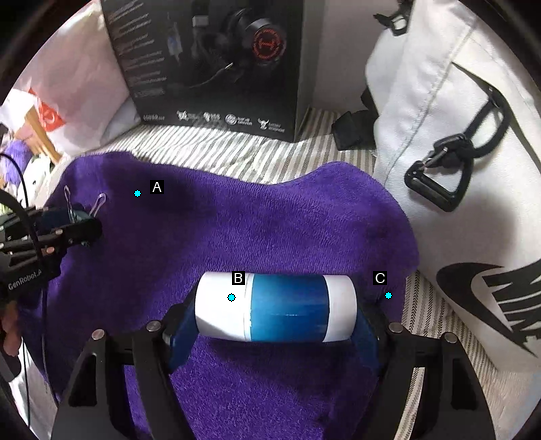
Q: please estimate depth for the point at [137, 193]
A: The point at [137, 193] sits about 0.142 m away.
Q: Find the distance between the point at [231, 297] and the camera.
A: About 0.090 m.
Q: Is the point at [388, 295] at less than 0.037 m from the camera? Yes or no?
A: No
